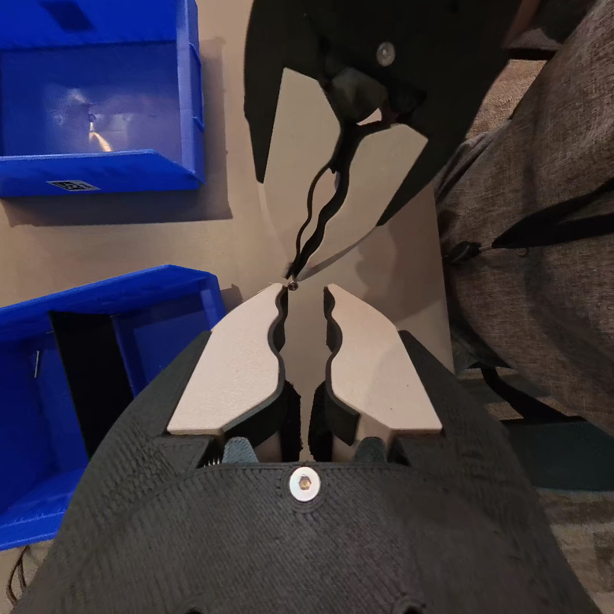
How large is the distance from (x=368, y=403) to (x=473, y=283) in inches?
12.37

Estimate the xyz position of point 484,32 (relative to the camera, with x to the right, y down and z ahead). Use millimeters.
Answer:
(59, -91, 85)

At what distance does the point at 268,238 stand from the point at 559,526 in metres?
1.629

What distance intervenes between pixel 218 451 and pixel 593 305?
268mm

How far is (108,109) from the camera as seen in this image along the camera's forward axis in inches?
12.73

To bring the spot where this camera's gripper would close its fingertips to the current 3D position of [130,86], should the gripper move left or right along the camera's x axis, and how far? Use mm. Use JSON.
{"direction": "left", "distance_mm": 220}

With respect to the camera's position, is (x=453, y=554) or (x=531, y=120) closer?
(x=453, y=554)

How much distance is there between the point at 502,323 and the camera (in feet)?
0.971

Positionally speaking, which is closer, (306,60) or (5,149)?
(306,60)

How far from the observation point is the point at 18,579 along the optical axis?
34.0 centimetres

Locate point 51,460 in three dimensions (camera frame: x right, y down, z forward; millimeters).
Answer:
(-330, 197, 332)

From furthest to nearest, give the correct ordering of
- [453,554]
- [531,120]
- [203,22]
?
[203,22] > [531,120] > [453,554]

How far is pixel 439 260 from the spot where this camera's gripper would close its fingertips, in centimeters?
24.6

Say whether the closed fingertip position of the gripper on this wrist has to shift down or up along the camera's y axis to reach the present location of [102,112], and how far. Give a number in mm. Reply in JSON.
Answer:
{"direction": "up", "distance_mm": 235}

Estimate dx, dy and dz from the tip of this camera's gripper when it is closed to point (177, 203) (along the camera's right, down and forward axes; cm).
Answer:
(-16.3, -12.2, 18.2)

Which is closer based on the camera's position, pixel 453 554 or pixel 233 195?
pixel 453 554

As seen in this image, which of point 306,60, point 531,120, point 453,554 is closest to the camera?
point 453,554

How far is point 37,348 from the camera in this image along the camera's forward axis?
1.088ft

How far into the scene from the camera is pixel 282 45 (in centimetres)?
8.7

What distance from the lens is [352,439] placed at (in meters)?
0.073

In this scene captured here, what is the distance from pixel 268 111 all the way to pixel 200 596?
0.132m

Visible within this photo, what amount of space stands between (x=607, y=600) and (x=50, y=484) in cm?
197.2

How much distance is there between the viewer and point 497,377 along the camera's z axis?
0.560 metres

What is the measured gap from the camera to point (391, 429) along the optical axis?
6.2cm

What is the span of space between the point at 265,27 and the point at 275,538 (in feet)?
0.449

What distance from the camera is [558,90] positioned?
21.1 centimetres

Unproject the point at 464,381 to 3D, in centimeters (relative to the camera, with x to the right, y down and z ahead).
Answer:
(63.4, 30.2, 103.8)
